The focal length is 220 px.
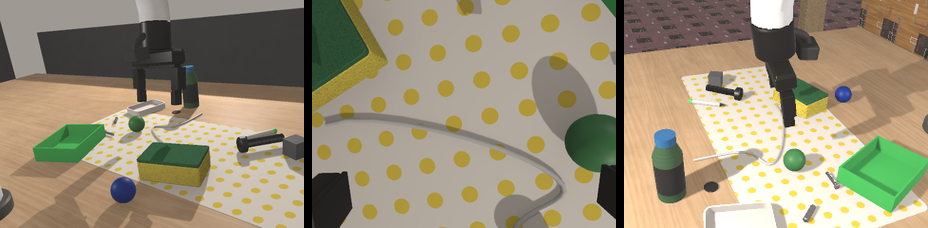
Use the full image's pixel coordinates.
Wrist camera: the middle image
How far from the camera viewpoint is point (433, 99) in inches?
7.10

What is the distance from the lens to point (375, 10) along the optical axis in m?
0.179

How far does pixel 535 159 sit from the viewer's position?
0.588ft

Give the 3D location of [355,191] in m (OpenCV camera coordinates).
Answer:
(-0.097, 0.070, 0.185)

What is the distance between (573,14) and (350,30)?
6.48 inches

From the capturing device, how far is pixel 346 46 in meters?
0.140

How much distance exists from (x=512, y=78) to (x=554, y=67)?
0.032m

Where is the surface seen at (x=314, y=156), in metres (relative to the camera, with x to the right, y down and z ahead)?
(-0.137, 0.039, 0.186)

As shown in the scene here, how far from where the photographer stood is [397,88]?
181 mm

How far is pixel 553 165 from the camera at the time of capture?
179 mm

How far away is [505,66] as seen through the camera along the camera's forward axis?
17.7 centimetres

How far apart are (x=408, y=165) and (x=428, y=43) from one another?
10.5 cm

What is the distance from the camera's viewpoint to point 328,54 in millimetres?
140

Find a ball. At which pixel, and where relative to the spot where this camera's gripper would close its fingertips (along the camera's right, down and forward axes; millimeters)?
(599,142), offset (78, -15, 44)

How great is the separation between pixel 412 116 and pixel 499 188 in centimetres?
9.3
